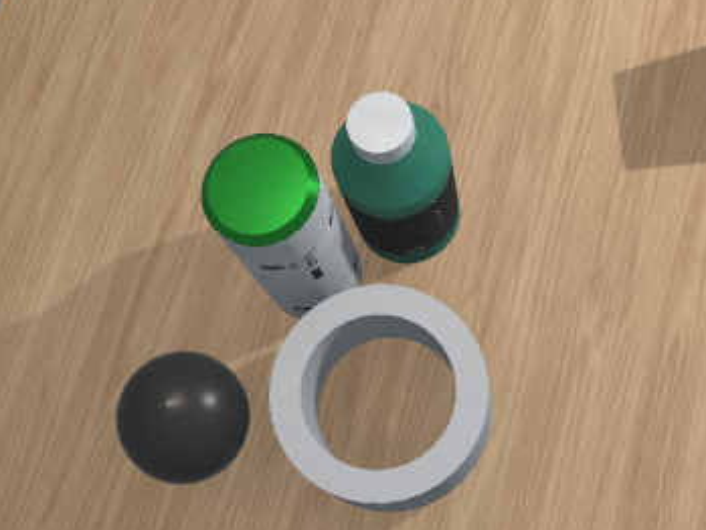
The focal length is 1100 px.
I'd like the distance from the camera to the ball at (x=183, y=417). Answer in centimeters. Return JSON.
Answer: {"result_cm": 52.5}
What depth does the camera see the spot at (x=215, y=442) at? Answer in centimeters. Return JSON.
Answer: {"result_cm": 53.2}
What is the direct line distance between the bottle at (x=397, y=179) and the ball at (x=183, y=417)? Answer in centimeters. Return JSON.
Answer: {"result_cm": 15.2}
